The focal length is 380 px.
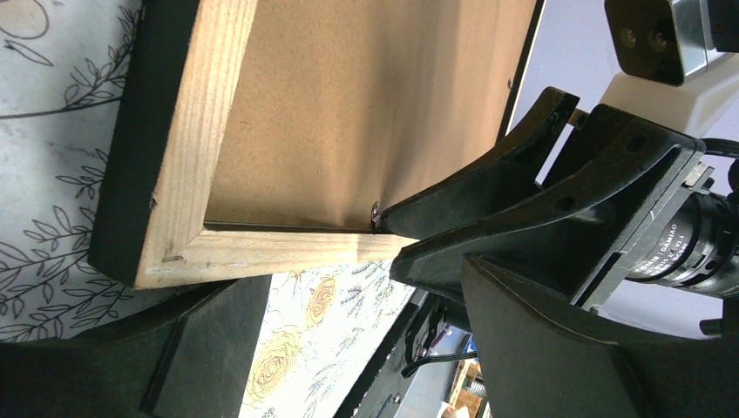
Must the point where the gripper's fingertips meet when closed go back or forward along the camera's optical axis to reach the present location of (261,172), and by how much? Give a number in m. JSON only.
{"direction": "back", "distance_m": 0.025}

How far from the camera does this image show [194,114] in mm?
85

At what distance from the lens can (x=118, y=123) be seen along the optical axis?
8.9 cm

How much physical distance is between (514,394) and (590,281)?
3.34 inches

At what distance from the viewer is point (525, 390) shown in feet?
0.290

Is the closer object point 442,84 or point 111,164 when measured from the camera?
point 111,164

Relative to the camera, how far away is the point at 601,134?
0.172m

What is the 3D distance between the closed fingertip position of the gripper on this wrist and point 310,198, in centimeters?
3.3

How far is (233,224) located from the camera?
118mm

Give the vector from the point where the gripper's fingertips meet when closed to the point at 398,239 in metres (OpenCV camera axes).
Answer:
(0.018, -0.003, 0.074)

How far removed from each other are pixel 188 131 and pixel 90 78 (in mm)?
24

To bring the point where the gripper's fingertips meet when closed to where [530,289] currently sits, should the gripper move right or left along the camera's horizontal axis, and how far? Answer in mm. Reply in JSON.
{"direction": "right", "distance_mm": 46}

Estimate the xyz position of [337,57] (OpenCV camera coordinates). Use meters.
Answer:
(-0.013, -0.060, 0.143)

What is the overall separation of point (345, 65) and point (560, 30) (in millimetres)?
495

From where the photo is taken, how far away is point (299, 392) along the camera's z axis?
0.209m

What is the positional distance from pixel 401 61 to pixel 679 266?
0.553 feet

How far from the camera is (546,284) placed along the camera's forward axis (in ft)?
0.551

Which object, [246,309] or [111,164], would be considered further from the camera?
[246,309]

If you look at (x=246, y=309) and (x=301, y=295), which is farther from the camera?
(x=301, y=295)

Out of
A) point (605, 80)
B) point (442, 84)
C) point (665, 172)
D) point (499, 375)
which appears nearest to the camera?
point (499, 375)

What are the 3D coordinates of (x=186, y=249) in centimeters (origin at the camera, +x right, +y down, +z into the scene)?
(-4.6, 0.9, 9.3)

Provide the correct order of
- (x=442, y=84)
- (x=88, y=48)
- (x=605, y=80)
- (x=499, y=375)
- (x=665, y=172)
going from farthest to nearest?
(x=605, y=80) > (x=442, y=84) > (x=665, y=172) > (x=499, y=375) > (x=88, y=48)

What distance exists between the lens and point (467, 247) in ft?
0.537

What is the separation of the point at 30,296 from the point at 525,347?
11.4 cm

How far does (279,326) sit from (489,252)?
0.103 m

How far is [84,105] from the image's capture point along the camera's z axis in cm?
8.2

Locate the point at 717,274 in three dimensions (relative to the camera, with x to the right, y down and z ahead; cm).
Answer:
(17.2, 3.1, 18.4)
